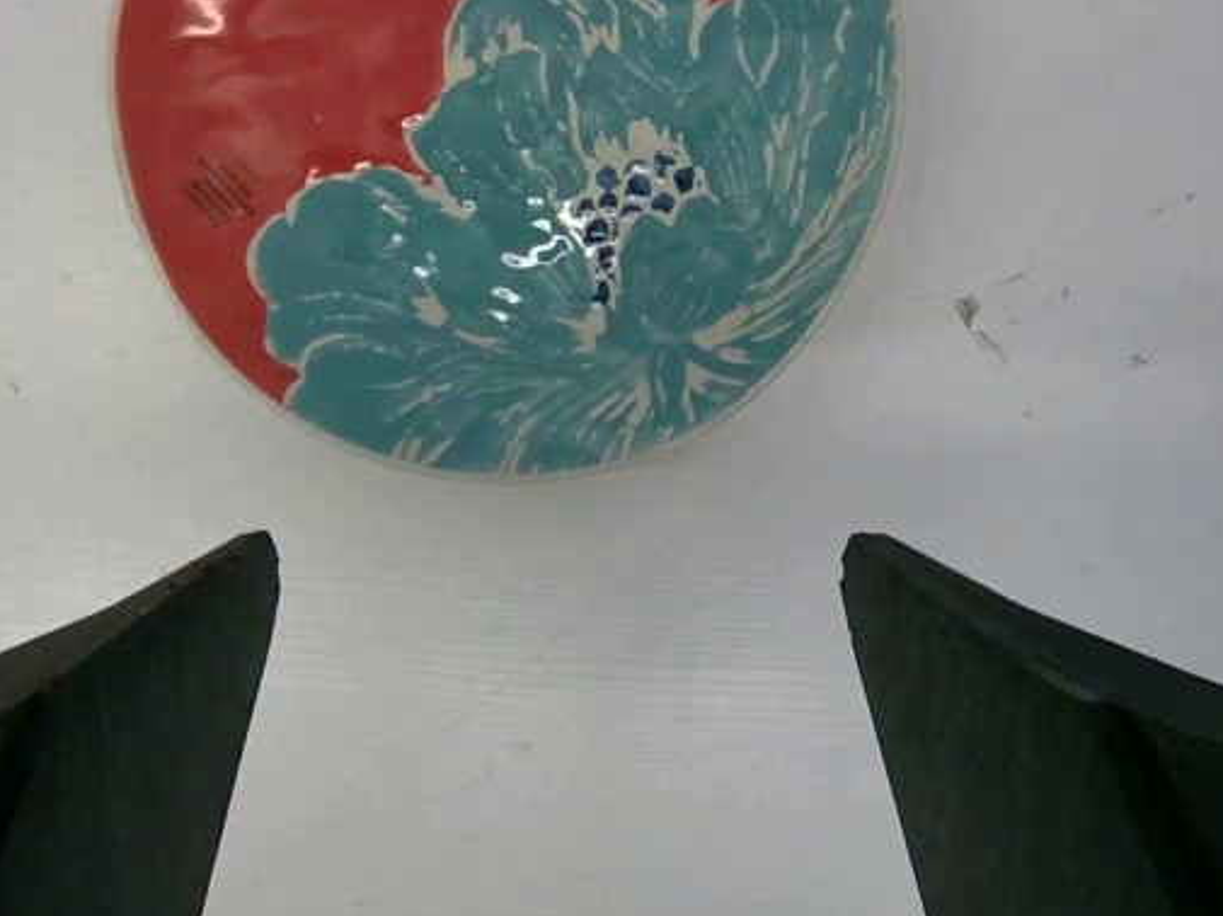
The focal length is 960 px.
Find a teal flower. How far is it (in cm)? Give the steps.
Position in the image: (657, 158)
Edges: (446, 54), (793, 349)
Size in the image = sqrt((793 - 446)**2 + (349 - 54)**2) = 455 px
Physical size ~ 12.8 cm
Depth = focal length * physical size / size in the image = 960 * 12.8 / 455 = 27.0 cm
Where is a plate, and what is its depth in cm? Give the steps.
Position in the image: (504, 112)
Edges: (122, 149), (892, 149)
Size in the image = 892 - 122 = 770 px
Physical size ~ 20.8 cm
Depth = focal length * physical size / size in the image = 960 * 20.8 / 770 = 25.9 cm
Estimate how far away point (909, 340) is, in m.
0.303
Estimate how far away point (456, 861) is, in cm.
32.4
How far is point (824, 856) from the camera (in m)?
0.320
